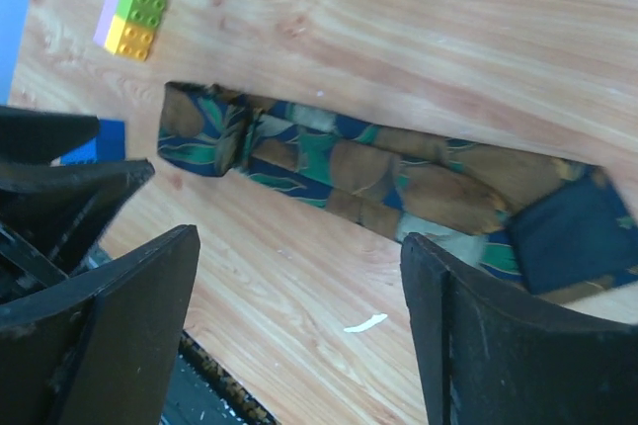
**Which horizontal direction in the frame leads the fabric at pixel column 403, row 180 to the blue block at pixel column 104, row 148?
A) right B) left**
B

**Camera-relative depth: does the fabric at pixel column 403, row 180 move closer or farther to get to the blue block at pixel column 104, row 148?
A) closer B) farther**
B

